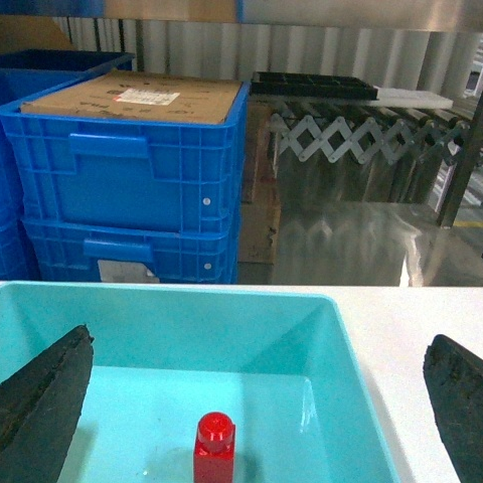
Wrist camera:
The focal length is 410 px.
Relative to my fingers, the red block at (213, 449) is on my left.
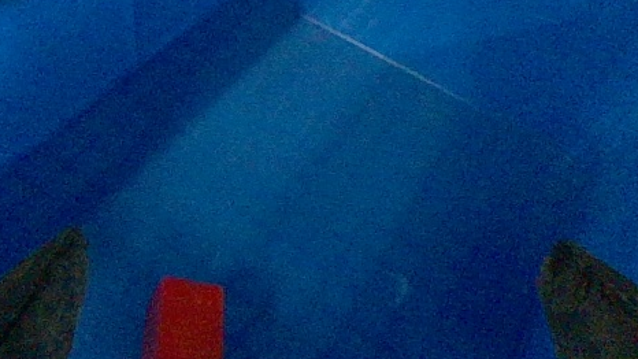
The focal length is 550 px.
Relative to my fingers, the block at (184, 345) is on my left.
